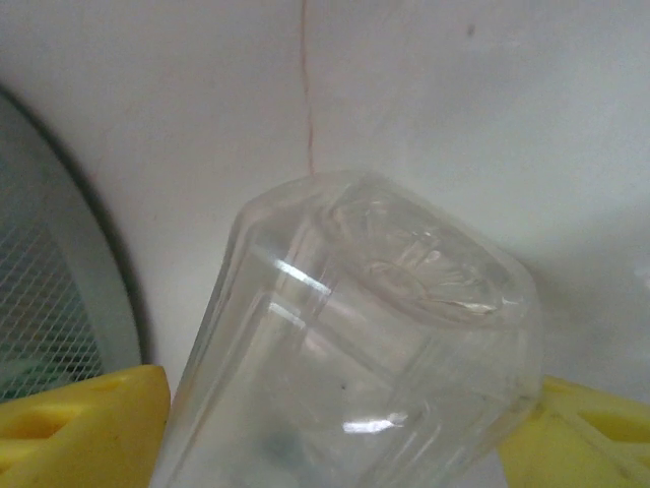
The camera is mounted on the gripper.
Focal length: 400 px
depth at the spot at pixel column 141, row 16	11.6 centimeters.
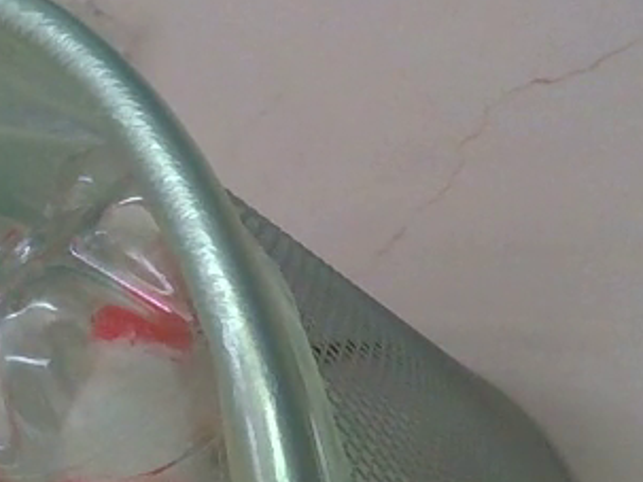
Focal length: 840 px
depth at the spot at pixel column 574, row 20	39.6 centimeters.
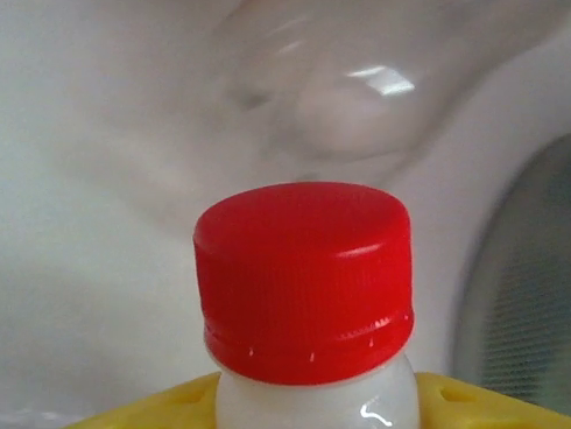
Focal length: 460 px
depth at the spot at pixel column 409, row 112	18.2 centimeters.
